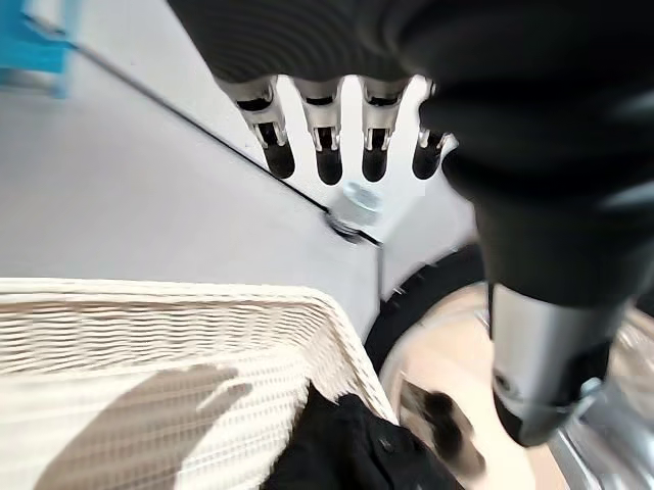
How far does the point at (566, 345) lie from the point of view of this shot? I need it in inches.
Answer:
3.0
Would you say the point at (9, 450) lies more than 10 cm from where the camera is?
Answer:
yes
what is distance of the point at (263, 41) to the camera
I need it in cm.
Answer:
7.3
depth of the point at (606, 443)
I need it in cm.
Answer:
26.3
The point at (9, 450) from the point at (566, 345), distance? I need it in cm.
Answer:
31.5
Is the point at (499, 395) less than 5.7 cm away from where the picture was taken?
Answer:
no
